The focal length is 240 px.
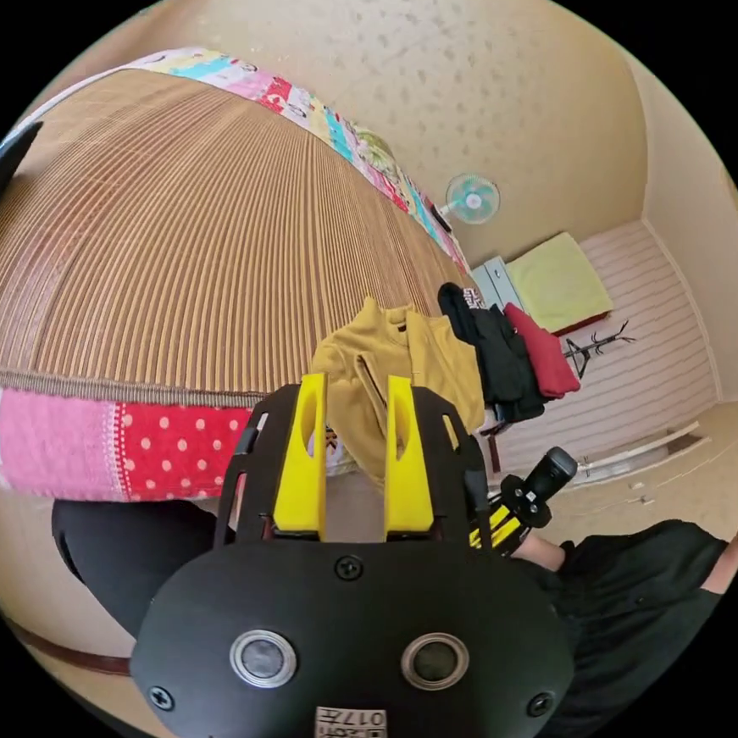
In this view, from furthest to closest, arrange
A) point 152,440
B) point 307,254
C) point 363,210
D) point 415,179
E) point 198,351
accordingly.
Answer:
point 415,179, point 363,210, point 307,254, point 198,351, point 152,440

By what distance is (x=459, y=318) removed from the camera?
81.4 centimetres

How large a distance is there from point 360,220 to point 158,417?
0.684 m

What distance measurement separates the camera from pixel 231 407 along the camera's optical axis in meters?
0.215

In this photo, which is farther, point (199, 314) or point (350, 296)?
point (350, 296)

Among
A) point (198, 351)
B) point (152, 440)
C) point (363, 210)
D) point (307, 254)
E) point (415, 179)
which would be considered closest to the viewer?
point (152, 440)

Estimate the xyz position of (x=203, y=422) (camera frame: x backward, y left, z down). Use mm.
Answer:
(-190, 156, 49)

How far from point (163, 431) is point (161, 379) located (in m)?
0.048

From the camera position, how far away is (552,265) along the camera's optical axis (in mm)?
2216

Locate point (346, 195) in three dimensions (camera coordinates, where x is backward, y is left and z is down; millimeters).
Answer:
(-630, 64, -537)

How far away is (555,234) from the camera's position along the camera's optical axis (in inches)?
85.94

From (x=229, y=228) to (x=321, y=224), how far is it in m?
0.231

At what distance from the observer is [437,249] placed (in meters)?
1.216

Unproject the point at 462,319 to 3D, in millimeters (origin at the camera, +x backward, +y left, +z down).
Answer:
(-804, -329, -178)

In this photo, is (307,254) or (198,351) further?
(307,254)

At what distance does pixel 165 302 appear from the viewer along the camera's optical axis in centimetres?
19.0

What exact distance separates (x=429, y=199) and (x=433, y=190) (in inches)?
3.88

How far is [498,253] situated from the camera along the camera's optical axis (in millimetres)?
2556

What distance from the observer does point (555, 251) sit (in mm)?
2180

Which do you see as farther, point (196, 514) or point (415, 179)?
point (415, 179)

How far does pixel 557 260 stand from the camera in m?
2.169

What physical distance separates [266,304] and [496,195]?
2.061 metres

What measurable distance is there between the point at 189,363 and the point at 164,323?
5.1cm
